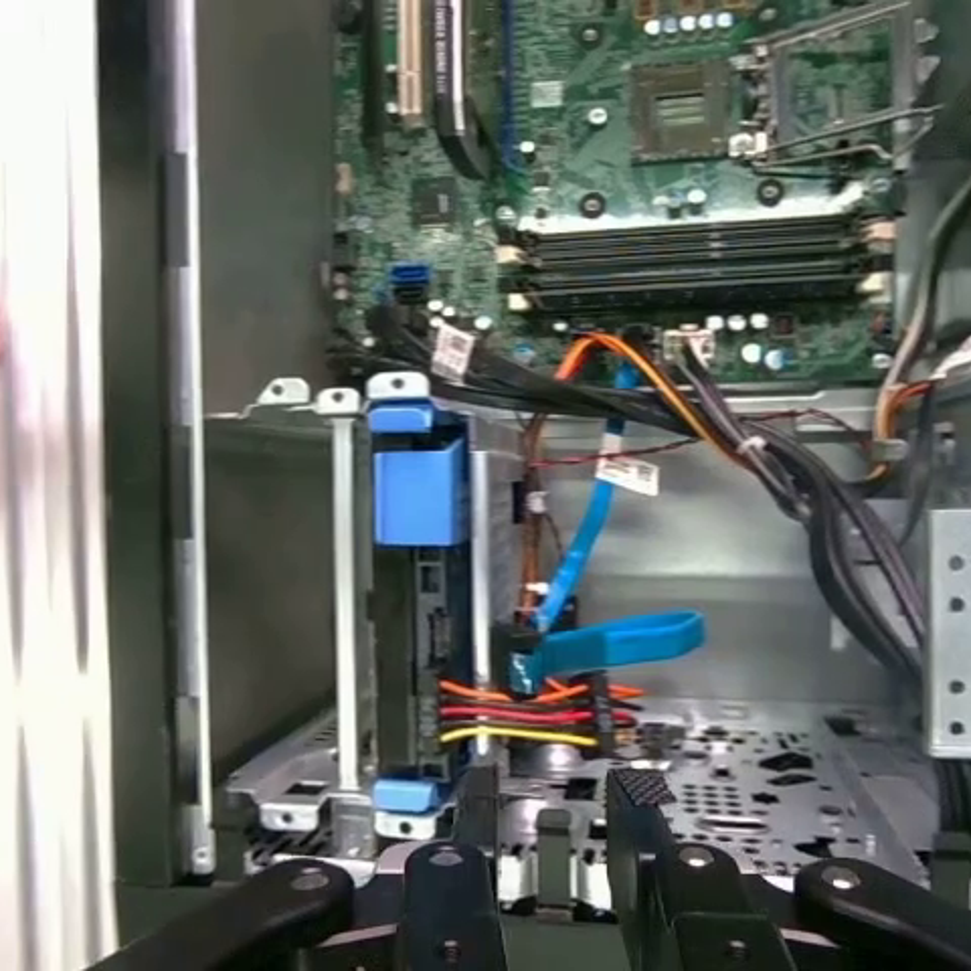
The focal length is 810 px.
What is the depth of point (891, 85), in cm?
32.8
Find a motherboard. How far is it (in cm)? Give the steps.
Position in the image: (664, 170)
Endpoints: (336, 193), (897, 193)
Apparent size = 897 - 336 = 561 px
True size ≈ 24.7 cm
Depth = focal length · true size / apparent size = 810 · 24.7 / 561 = 35.7 cm
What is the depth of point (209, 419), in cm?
23.2
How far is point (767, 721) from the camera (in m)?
0.36
